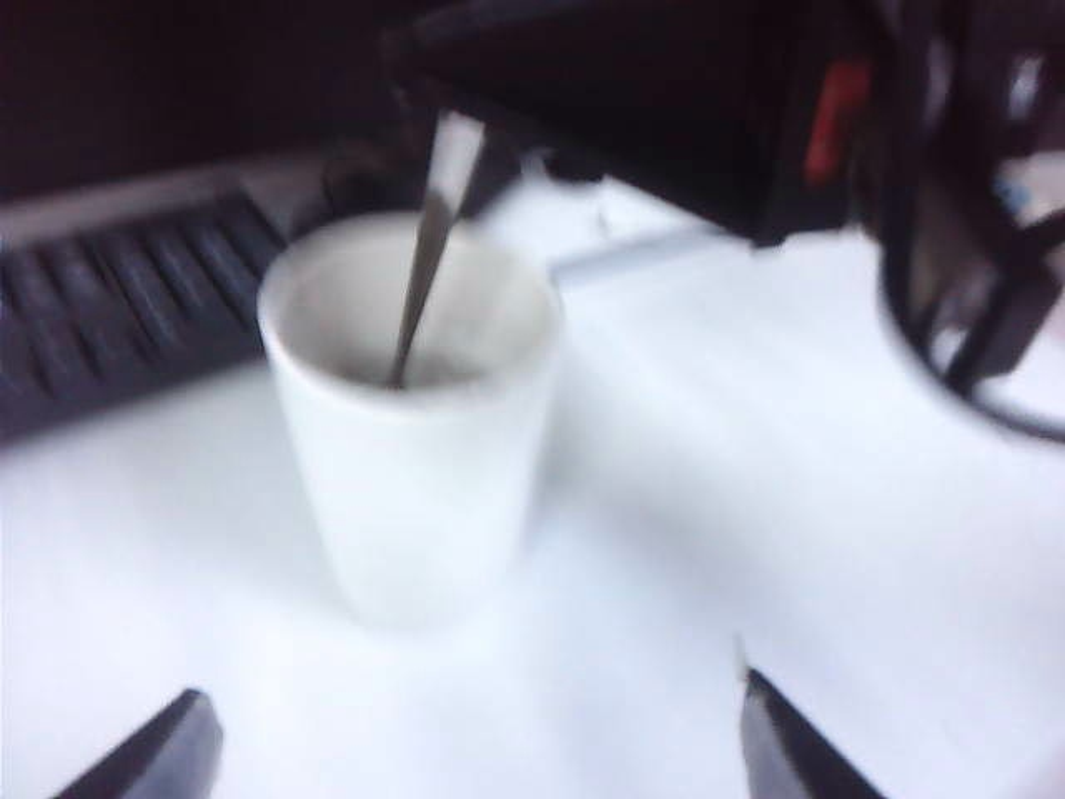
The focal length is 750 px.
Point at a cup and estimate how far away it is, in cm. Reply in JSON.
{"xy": [408, 433], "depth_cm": 18.6}
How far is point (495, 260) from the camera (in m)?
0.234
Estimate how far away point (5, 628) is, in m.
0.257
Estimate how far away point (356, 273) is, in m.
0.235
